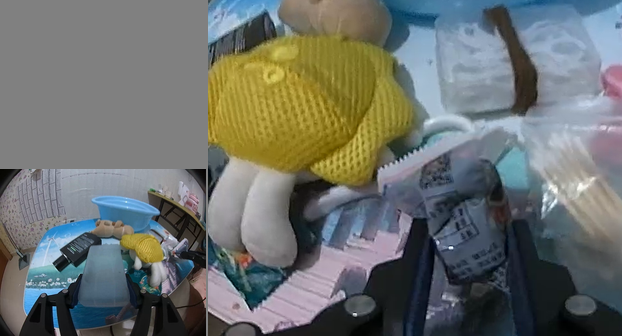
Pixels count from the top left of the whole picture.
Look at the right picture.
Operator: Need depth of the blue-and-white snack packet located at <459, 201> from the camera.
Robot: 11.3 cm
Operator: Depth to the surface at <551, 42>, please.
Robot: 17.9 cm
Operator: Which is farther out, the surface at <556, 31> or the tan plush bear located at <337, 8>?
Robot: the tan plush bear located at <337, 8>
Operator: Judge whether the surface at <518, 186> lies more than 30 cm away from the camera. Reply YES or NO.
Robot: NO
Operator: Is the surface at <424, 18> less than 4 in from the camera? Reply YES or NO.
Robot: NO
